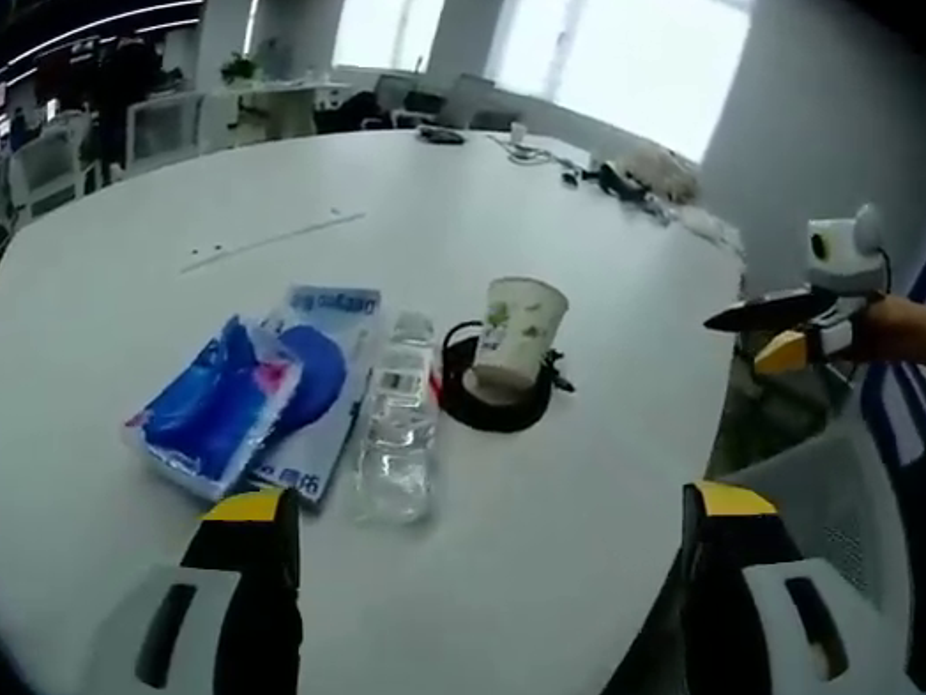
How wide is the paper cup at x=527, y=308, for grasping purposes?

5.8 centimeters, roughly.

How far off is the paper cup at x=527, y=308 from the blue-and-white package at x=214, y=418?

I get 24.9 centimeters.

Is the paper cup at x=527, y=308 or is the blue-and-white package at x=214, y=418 the farther one from the camera?

It would be the paper cup.

What is the length of the paper cup at x=527, y=308 at its widest or tallest, whichever is longer?

That's around 9.3 centimeters.

